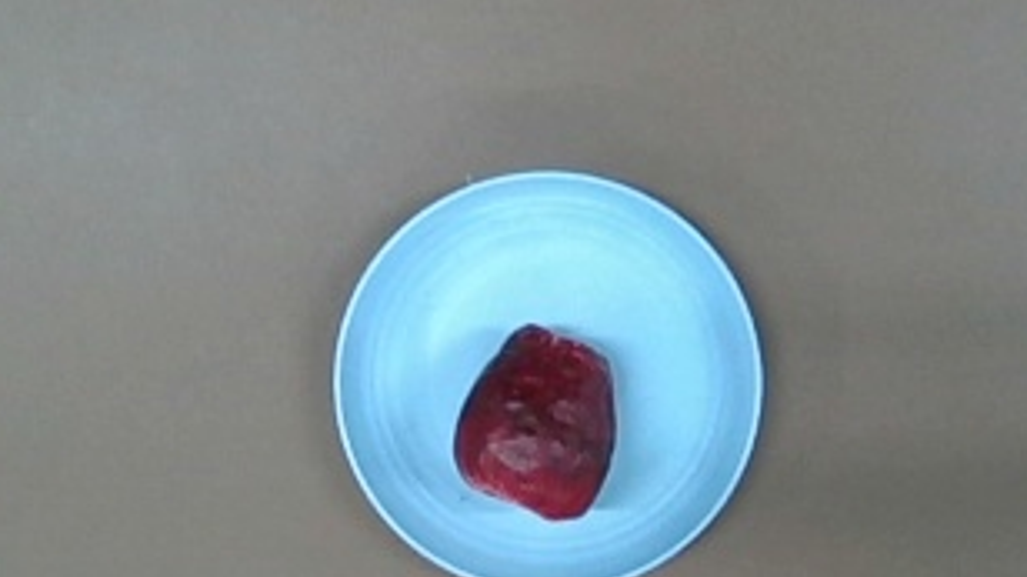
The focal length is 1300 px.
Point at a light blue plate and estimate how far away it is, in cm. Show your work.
Pixel: (575, 255)
Opposite edges: (335, 383), (761, 383)
Size in pixels = 761 - 335 = 426 px
True size ≈ 19.9 cm
Distance from the camera = focal length * true size / size in pixels = 1300 * 19.9 / 426 = 60.7 cm
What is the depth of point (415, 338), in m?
0.615
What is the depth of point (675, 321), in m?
0.613
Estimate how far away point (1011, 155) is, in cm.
61.6
